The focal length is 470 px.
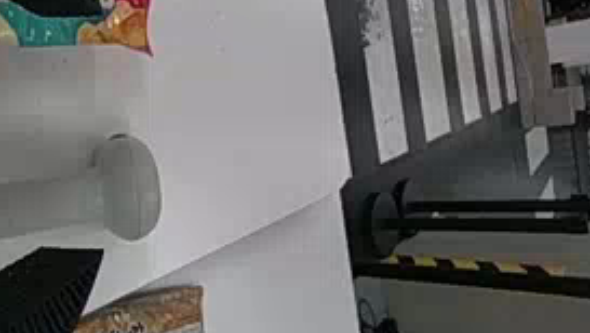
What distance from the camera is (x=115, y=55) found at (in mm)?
347

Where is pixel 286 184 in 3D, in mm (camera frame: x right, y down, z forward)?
(-10, 19, 519)

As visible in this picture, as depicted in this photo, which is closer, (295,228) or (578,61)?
(295,228)

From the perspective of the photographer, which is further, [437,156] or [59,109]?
[437,156]

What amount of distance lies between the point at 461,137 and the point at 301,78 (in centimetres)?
346.8

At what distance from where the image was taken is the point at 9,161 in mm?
282

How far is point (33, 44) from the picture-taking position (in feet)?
0.883

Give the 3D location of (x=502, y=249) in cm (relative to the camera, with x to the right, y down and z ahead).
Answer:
(97.4, 38.8, 230.6)

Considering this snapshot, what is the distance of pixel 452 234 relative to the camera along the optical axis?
252.7 cm

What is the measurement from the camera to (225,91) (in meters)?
0.446

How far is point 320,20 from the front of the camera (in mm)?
597

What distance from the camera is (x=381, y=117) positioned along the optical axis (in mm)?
2558

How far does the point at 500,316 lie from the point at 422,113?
1.357 meters

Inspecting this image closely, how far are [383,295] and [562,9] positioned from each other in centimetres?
848.4

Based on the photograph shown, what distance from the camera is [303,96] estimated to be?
0.557m

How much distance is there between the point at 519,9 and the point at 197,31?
22.050 feet

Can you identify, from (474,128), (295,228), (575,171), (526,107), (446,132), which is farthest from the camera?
(575,171)

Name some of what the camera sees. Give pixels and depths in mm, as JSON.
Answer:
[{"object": "scanner", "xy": [128, 189], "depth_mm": 267}]
